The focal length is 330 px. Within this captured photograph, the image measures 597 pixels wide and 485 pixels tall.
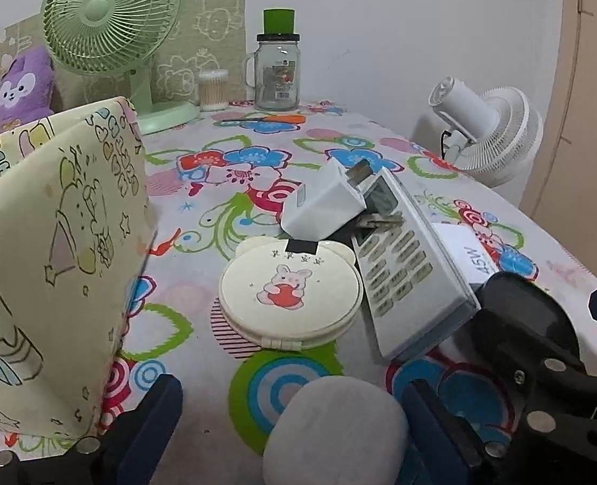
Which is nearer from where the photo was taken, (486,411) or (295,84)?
(486,411)

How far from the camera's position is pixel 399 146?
40.8 centimetres

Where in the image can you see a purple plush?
(21, 88)

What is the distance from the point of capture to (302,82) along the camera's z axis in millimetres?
667

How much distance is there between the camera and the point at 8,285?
6.1cm

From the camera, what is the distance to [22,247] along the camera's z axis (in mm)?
69

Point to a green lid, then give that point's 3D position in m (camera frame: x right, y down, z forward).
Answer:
(279, 22), at (-0.028, -0.372, 0.463)

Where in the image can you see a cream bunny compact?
[289,291]

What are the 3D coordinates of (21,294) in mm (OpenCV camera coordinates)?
(-76, 11, 66)

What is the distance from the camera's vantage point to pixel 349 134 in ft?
1.42

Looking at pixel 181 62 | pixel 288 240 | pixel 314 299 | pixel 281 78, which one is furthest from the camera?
pixel 181 62

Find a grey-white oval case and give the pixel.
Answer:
(335, 457)

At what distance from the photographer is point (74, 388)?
8.7 cm

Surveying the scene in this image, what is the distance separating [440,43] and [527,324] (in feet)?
2.79

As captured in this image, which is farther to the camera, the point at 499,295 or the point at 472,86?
the point at 472,86

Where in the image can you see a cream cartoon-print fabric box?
[2, 265]

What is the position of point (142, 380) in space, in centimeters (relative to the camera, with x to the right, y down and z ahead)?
(-6.8, 5.8, 12.3)

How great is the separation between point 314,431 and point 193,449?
0.05 m

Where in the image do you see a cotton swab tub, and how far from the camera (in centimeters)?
[213,90], 54.5 centimeters

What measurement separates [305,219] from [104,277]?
0.373ft

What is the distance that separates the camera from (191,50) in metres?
0.55

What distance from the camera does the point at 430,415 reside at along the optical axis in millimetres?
84

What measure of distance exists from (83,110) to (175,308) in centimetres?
13.5
